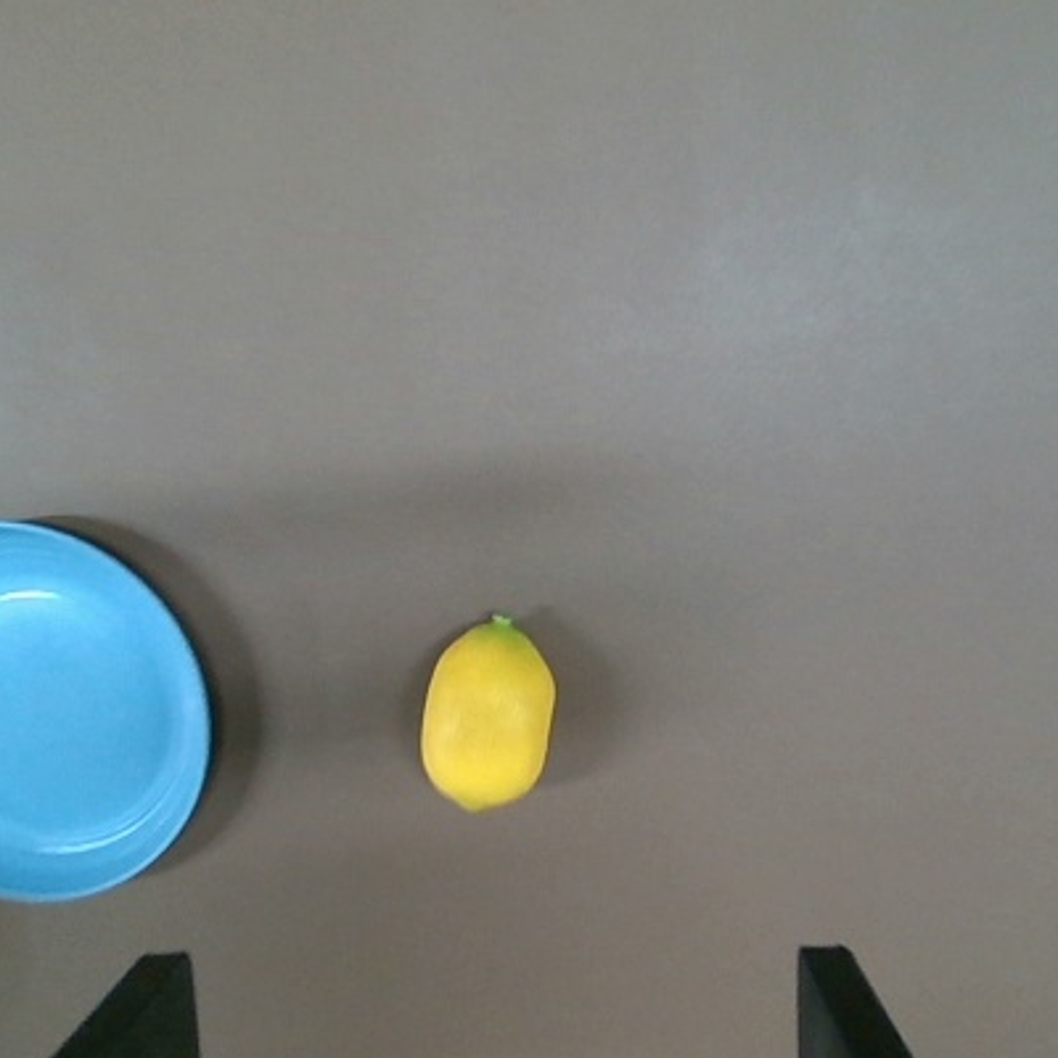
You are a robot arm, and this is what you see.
Of the blue plate at x=17, y=694 and the lemon, the larger object in real life is the blue plate.
In the photo, the lemon appears, relative to the blue plate at x=17, y=694, more to the right.
